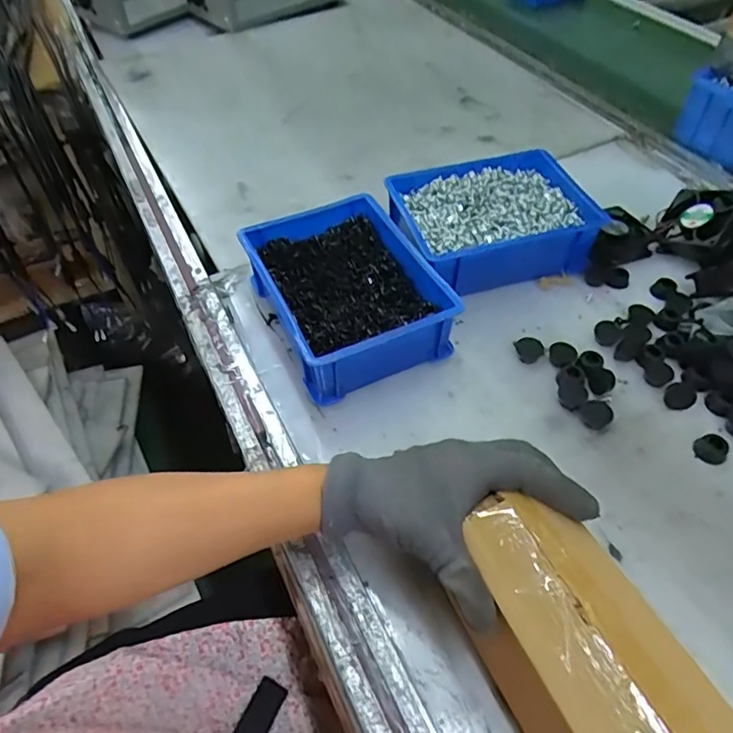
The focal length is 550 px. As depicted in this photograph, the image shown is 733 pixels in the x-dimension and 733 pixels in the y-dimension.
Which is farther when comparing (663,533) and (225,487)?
(663,533)

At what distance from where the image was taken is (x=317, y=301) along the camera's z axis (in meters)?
0.53

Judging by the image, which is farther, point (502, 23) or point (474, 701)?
point (502, 23)

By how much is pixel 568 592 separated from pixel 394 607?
13.0cm

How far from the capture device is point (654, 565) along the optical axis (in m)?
0.40

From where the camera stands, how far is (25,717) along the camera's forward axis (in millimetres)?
405

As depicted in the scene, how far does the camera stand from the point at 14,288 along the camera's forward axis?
1.10m

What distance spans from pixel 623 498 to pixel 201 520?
0.31m

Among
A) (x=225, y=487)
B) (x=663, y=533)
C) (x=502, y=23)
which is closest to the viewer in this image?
(x=225, y=487)

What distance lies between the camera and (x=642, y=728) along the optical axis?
26.3cm

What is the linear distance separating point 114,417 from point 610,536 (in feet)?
3.23

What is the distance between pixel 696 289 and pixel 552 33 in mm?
867

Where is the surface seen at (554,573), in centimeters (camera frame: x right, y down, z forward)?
(10.5, 11.6, 30.7)

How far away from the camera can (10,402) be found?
989 millimetres

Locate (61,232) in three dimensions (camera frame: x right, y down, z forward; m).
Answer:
(-0.596, -0.262, 1.075)

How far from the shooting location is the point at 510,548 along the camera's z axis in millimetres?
318

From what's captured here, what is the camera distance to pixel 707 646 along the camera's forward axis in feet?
1.18

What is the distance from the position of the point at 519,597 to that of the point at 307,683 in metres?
0.27

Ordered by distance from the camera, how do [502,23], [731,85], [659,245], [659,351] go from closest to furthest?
[659,351]
[659,245]
[731,85]
[502,23]

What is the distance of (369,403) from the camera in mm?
488

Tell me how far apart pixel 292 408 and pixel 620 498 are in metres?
0.28

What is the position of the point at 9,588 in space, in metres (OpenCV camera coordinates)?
(-0.176, 0.109, 0.272)

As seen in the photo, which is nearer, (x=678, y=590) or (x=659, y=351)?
(x=678, y=590)
